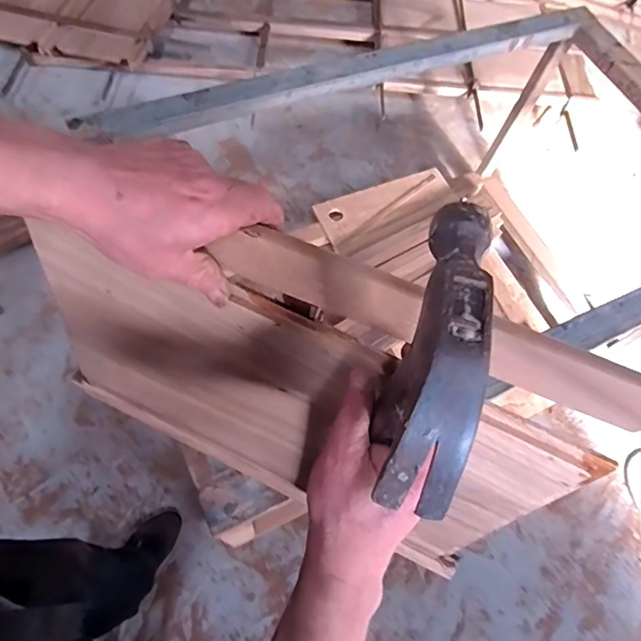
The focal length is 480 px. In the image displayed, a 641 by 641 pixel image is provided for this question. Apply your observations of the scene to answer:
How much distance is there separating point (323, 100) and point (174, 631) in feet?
5.699

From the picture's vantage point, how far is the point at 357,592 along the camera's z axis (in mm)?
284

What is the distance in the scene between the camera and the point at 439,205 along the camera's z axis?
1.412 meters

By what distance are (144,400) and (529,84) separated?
4.098ft

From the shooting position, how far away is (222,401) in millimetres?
477

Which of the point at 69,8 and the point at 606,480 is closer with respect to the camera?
the point at 606,480

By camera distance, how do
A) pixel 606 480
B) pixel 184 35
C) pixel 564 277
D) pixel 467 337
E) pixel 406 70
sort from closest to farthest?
pixel 467 337, pixel 406 70, pixel 606 480, pixel 564 277, pixel 184 35

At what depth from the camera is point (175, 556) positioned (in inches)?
45.28

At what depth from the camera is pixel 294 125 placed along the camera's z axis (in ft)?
5.924

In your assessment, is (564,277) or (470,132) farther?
(470,132)

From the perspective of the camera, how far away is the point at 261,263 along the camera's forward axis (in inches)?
12.92

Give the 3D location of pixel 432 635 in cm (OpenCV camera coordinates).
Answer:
(26.4, 74.1, 115.4)

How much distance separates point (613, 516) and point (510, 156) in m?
1.298

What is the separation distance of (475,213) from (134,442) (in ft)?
3.923

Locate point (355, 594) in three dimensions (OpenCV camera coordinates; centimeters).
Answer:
(2.0, 15.8, 28.3)

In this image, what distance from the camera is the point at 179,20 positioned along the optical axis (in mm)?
1955

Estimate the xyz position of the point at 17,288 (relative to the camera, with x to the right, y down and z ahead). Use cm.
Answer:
(-88.4, -9.4, 139.4)

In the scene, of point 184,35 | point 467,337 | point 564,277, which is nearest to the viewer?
point 467,337

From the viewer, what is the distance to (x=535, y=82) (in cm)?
123.8

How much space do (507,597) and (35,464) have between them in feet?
3.983

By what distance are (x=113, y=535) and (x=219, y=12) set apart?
6.832ft

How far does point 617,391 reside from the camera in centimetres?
30.1
